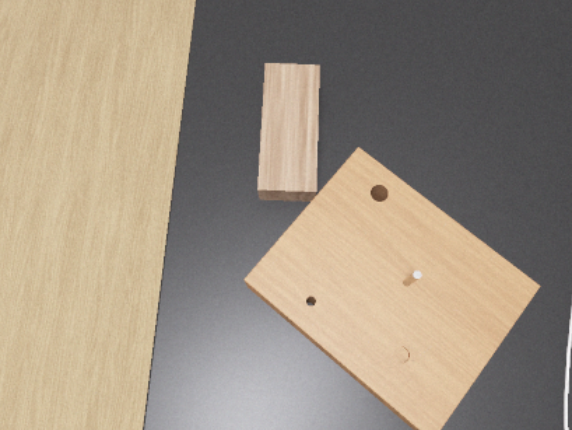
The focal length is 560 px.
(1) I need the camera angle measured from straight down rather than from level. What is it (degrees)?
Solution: About 15 deg
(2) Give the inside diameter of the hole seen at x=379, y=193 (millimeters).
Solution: About 16 mm
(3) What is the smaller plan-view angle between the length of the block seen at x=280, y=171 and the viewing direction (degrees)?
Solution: About 4 deg
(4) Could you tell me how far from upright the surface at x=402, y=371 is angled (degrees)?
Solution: About 90 deg
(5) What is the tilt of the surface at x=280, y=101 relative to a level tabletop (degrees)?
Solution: About 0 deg
